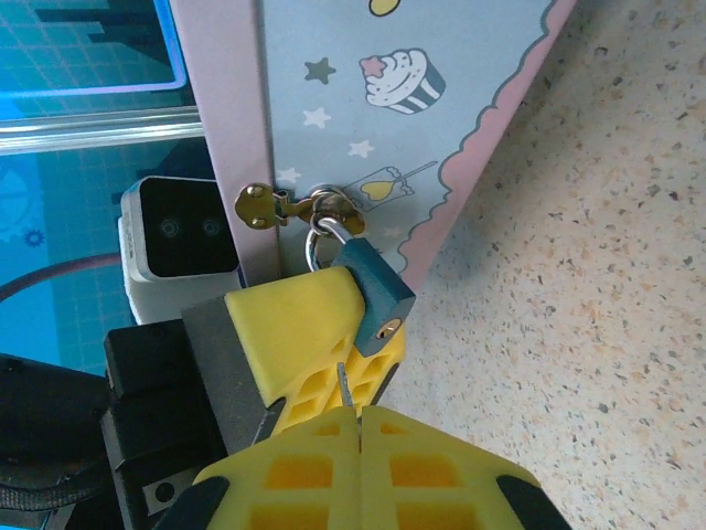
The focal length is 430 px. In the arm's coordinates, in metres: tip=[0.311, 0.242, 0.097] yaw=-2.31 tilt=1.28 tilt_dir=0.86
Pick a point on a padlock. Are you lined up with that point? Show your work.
Padlock: pixel (370, 293)
Where the gripper would land if it went straight down: (674, 351)
Error right in the picture ≈ -0.031 m
Error up in the picture ≈ 0.015 m
Picture right, in the arm's axes = (cos(yaw), sin(yaw)) = (cos(-2.31), sin(-2.31)) = (-0.674, -0.739)
Picture up, in the arm's axes = (-sin(yaw), cos(yaw)) = (0.739, -0.674)
Move = error right · picture right + error up · picture up = -0.031 · (-0.674, -0.739) + 0.015 · (0.739, -0.674) = (0.032, 0.013) m
Target = tip + move = (0.311, 0.242) + (0.032, 0.013) = (0.343, 0.255) m
Distance to move = √(0.032² + 0.013²) = 0.035 m
Lined up (within 0.02 m)? 0.035 ≥ 0.02, so no
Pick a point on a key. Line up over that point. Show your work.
Key: pixel (344, 387)
Where the gripper would land if it went straight down: (674, 351)
Error right in the picture ≈ -0.028 m
Error up in the picture ≈ -0.014 m
Picture right, in the arm's axes = (cos(yaw), sin(yaw)) = (cos(-2.31), sin(-2.31)) = (-0.674, -0.739)
Picture up, in the arm's axes = (-sin(yaw), cos(yaw)) = (0.739, -0.674)
Move = error right · picture right + error up · picture up = -0.028 · (-0.674, -0.739) + (-0.014) · (0.739, -0.674) = (0.009, 0.030) m
Target = tip + move = (0.311, 0.242) + (0.009, 0.030) = (0.320, 0.272) m
Distance to move = √(0.009² + 0.030²) = 0.031 m
Lined up before moving (within 0.02 m)? 0.031 ≥ 0.02, so no
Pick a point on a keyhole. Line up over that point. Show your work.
Keyhole: pixel (383, 328)
Where the gripper would land if it went straight down: (674, 351)
Error right in the picture ≈ -0.027 m
Error up in the picture ≈ 0.005 m
Picture right, in the arm's axes = (cos(yaw), sin(yaw)) = (cos(-2.31), sin(-2.31)) = (-0.674, -0.739)
Picture up, in the arm's axes = (-sin(yaw), cos(yaw)) = (0.739, -0.674)
Move = error right · picture right + error up · picture up = -0.027 · (-0.674, -0.739) + 0.005 · (0.739, -0.674) = (0.022, 0.017) m
Target = tip + move = (0.311, 0.242) + (0.022, 0.017) = (0.333, 0.259) m
Distance to move = √(0.022² + 0.017²) = 0.028 m
Lined up before moving (within 0.02 m)? 0.028 ≥ 0.02, so no
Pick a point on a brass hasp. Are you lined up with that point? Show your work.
Brass hasp: pixel (289, 205)
Where the gripper would land if it went straight down: (674, 351)
Error right in the picture ≈ -0.060 m
Error up in the picture ≈ 0.032 m
Picture right, in the arm's axes = (cos(yaw), sin(yaw)) = (cos(-2.31), sin(-2.31)) = (-0.674, -0.739)
Picture up, in the arm's axes = (-sin(yaw), cos(yaw)) = (0.739, -0.674)
Move = error right · picture right + error up · picture up = -0.060 · (-0.674, -0.739) + 0.032 · (0.739, -0.674) = (0.064, 0.023) m
Target = tip + move = (0.311, 0.242) + (0.064, 0.023) = (0.375, 0.265) m
Distance to move = √(0.064² + 0.023²) = 0.068 m
Lined up (within 0.02 m)? 0.068 ≥ 0.02, so no
